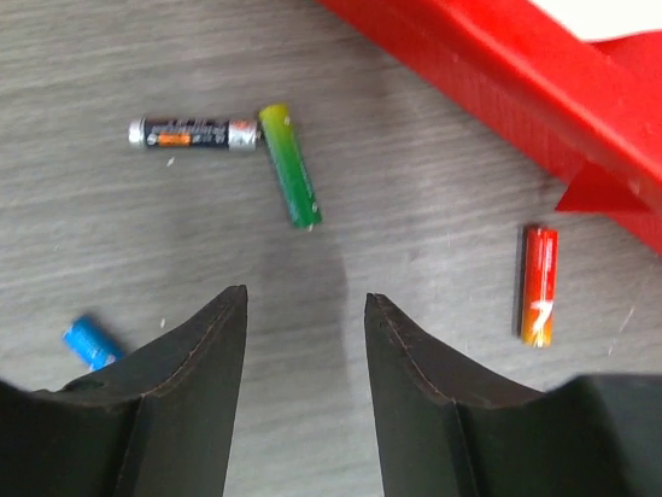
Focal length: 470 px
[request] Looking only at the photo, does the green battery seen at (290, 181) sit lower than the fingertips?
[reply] no
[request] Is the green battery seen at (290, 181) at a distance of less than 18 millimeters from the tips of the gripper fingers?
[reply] no
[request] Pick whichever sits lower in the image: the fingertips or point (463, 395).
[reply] point (463, 395)
